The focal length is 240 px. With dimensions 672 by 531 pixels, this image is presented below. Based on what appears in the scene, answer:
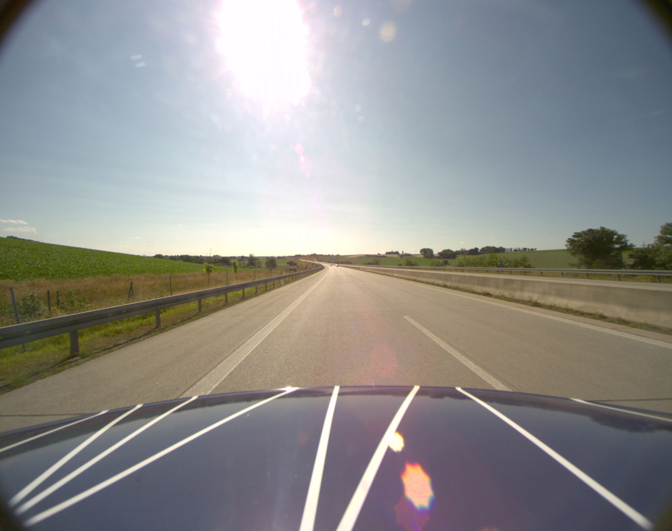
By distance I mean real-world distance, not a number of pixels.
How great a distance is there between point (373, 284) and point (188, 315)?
509 inches

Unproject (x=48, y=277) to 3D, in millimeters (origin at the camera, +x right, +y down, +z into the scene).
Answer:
(-29250, 937, 23864)

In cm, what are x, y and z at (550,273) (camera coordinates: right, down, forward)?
(2090, 48, 2311)

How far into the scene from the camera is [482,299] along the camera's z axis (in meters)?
10.0

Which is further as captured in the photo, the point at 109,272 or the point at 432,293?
the point at 109,272

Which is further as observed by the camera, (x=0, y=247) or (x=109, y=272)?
(x=0, y=247)

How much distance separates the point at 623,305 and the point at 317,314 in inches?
309

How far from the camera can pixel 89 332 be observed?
15.1ft

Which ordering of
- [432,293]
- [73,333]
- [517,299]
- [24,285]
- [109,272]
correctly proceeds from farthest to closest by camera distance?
[109,272] → [24,285] → [432,293] → [517,299] → [73,333]

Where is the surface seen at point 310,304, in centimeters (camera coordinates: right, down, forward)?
(-115, 156, 1006)

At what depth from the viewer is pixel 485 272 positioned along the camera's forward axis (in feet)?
101

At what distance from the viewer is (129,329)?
22.9 feet

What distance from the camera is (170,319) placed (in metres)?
8.32

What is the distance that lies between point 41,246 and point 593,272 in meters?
105

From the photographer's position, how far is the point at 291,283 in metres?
22.1

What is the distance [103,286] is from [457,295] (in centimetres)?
2812

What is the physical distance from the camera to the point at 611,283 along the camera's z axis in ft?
49.5

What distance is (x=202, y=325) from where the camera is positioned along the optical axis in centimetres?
711

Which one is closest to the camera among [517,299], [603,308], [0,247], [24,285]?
[603,308]

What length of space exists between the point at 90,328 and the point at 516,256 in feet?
151

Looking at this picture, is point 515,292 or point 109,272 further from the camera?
point 109,272

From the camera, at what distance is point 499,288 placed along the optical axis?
9755mm

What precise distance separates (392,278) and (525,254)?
24923 millimetres
